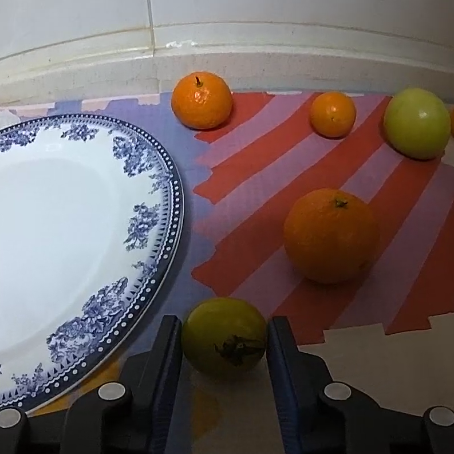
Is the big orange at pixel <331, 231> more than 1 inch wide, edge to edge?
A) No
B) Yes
B
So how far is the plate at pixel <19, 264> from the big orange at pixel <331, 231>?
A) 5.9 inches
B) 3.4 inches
A
